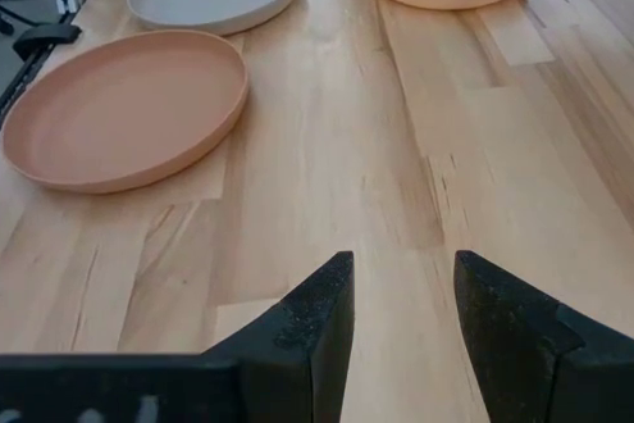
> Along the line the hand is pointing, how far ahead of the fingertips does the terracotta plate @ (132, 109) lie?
About 24.5 cm along the axis.
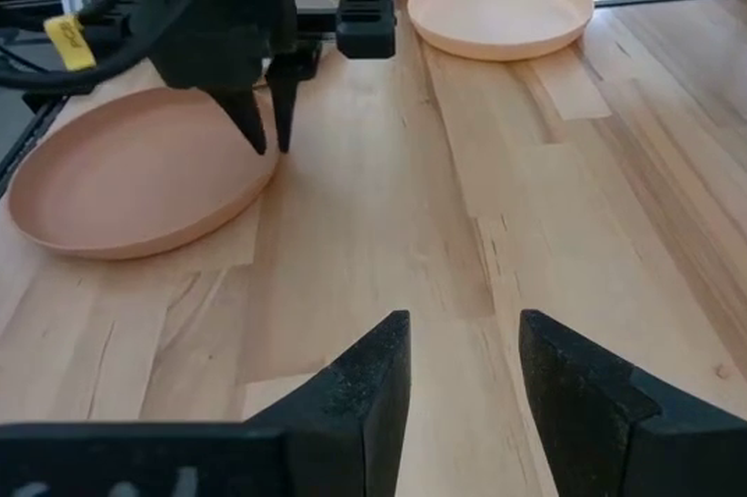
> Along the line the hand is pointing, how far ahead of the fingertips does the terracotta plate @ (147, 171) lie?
About 23.5 cm along the axis.
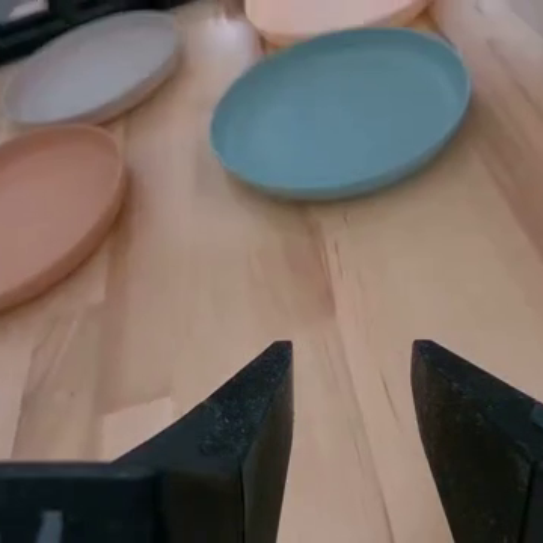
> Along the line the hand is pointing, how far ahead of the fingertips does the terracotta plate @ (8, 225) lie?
About 26.3 cm along the axis.
